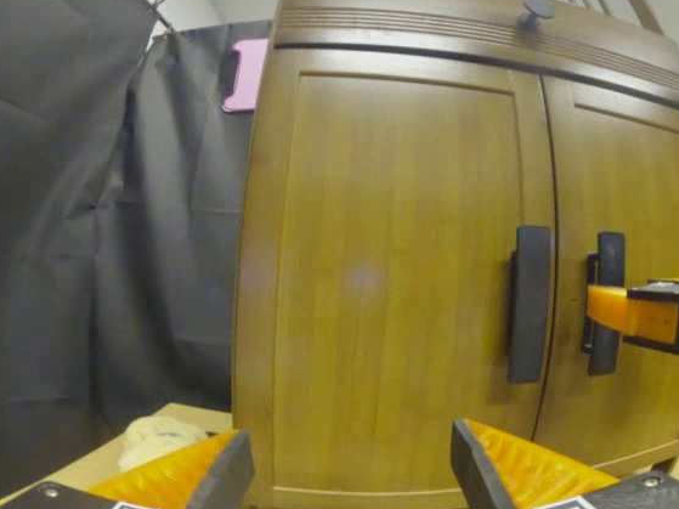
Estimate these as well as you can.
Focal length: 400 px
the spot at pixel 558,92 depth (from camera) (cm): 30.1
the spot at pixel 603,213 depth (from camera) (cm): 29.4
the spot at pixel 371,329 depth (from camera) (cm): 29.6
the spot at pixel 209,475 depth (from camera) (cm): 9.8
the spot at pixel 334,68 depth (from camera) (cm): 30.3
